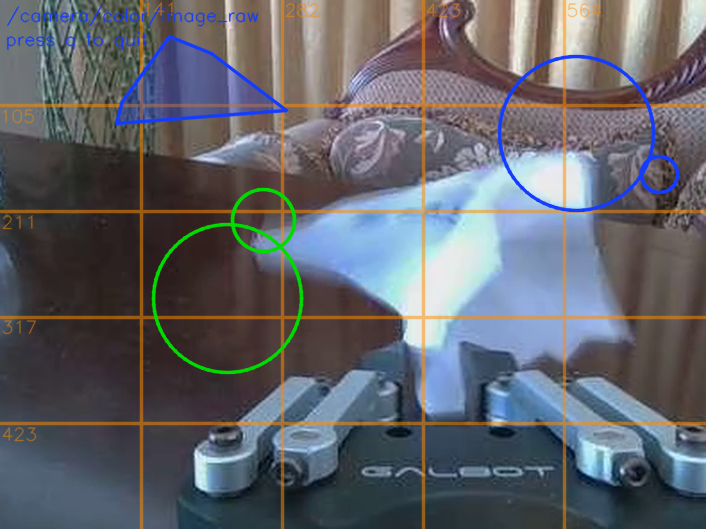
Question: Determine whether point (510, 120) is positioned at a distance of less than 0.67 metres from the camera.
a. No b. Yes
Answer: a

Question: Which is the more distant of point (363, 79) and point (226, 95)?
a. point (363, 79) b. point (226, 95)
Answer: b

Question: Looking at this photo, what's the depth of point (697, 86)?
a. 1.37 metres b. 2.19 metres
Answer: a

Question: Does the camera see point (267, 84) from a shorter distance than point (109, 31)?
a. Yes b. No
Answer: b

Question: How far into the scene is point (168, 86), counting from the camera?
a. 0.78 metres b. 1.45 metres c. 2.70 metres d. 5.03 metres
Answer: c

